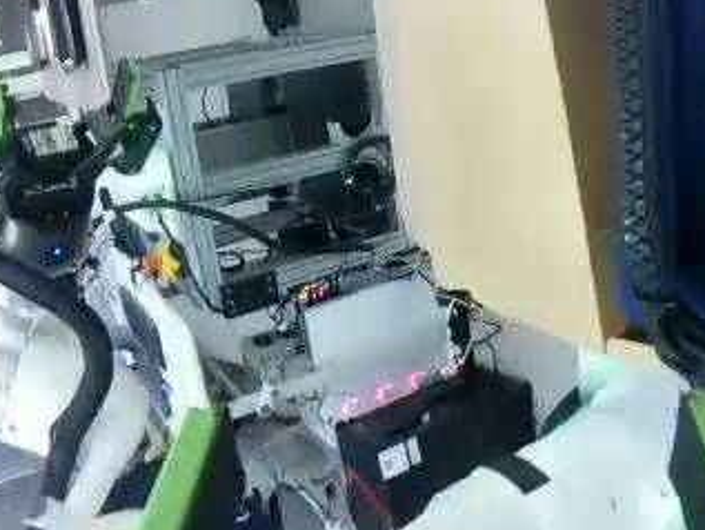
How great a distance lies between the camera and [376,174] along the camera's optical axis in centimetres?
218.3

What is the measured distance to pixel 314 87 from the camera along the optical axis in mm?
2273

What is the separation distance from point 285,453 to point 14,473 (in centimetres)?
294.8

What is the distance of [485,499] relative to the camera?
0.53 m

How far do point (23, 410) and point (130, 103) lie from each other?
254 millimetres

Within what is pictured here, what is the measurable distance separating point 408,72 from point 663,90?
0.817ft

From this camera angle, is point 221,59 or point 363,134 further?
point 363,134

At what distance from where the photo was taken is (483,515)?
1.682ft

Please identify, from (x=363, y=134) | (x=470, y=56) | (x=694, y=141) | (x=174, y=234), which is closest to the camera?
(x=694, y=141)

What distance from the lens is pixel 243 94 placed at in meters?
2.30

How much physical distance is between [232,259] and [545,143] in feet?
5.58

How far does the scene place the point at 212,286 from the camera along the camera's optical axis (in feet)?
6.39

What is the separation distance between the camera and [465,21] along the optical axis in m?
0.42

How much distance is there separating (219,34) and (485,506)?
2.81 meters

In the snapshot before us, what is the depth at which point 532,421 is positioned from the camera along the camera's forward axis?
2.14m

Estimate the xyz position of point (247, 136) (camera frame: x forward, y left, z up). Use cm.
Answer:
(222.0, 29.6, 35.6)

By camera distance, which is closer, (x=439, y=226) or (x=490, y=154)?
(x=490, y=154)

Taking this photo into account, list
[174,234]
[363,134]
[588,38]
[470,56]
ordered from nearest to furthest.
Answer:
[588,38]
[470,56]
[174,234]
[363,134]

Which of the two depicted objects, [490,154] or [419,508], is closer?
[490,154]

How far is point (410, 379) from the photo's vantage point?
7.383 feet

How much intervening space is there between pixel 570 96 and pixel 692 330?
123mm

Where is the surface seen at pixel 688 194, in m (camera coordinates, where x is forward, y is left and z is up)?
(0.301, -0.135, 0.027)

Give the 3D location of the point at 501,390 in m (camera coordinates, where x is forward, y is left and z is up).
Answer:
(2.090, -0.392, -0.337)
